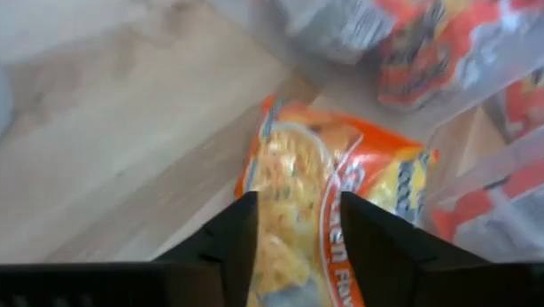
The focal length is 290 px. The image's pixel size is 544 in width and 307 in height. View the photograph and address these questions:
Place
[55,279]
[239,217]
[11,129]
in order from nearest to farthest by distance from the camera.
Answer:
[55,279]
[239,217]
[11,129]

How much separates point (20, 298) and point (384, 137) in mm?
150

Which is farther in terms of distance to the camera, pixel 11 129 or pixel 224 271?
pixel 11 129

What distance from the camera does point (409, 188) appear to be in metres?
0.144

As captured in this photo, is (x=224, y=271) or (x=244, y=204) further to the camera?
(x=244, y=204)

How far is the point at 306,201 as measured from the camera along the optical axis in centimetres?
13.3

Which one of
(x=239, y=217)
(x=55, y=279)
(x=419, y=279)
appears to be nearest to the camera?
(x=55, y=279)

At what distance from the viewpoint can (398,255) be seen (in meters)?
0.065

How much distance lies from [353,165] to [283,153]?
35 millimetres

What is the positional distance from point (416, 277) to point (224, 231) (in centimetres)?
4.5

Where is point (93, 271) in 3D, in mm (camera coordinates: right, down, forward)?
(-22, 14, 35)

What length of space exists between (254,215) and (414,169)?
0.321 ft

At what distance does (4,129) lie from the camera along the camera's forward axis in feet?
0.450

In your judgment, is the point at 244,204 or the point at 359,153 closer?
the point at 244,204

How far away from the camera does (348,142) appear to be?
5.74 inches

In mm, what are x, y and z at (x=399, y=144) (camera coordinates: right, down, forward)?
(67, -5, 151)

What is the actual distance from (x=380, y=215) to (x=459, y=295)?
37 mm

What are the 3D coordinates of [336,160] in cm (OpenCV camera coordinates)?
(3.1, 0.3, 14.0)

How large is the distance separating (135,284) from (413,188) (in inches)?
5.56

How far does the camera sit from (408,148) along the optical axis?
0.494 ft

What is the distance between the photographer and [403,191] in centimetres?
14.2

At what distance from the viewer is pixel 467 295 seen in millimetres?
45

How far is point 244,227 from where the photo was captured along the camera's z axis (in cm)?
7.6
